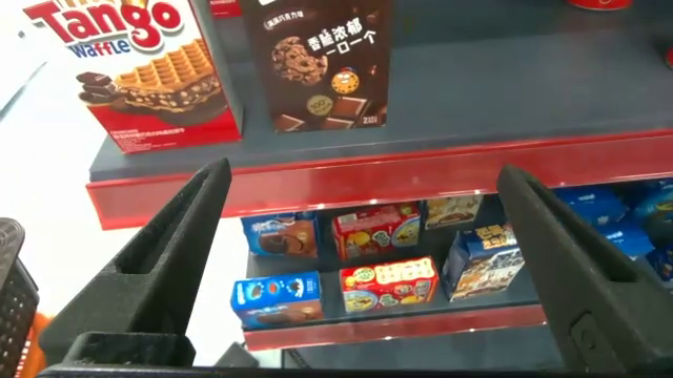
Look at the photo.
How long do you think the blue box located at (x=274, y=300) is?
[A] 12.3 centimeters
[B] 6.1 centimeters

[A]

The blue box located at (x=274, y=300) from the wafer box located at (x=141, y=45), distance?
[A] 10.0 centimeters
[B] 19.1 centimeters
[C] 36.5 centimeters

[C]

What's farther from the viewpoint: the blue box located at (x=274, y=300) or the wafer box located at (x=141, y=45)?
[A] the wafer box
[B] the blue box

[B]

